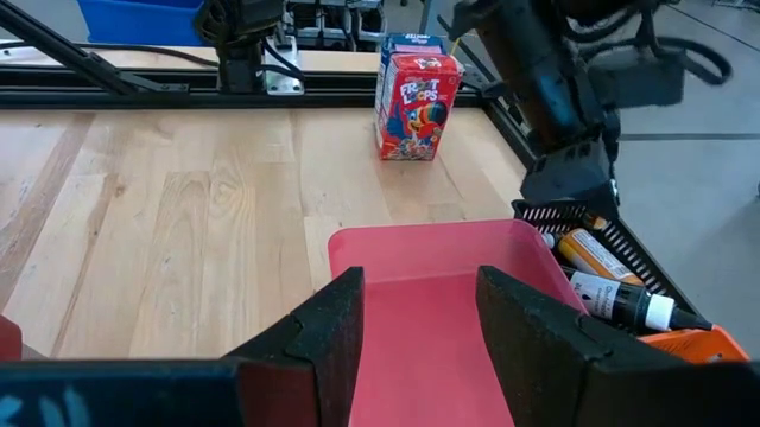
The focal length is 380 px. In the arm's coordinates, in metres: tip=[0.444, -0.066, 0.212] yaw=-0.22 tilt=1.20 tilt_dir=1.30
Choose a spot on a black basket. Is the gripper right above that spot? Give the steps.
Black basket: pixel (594, 267)
Going straight down, the gripper lands: below the image
Error right in the image ~ 0.210 m
Error up in the image ~ 0.164 m
Image right, in the arm's axes = (cos(yaw), sin(yaw)) = (cos(-0.22), sin(-0.22)) = (0.976, -0.218)
Image up, in the arm's axes = (-sin(yaw), cos(yaw)) = (0.218, 0.976)
Move = error right * image right + error up * image up = 0.210 * (0.976, -0.218) + 0.164 * (0.218, 0.976) = (0.241, 0.114) m
Goal = tip + move = (0.444, -0.066) + (0.241, 0.114) = (0.685, 0.048) m
Distance to move = sqrt(0.241**2 + 0.114**2) = 0.267 m
Lined up (within 0.02 m)? 0.267 >= 0.02, so no
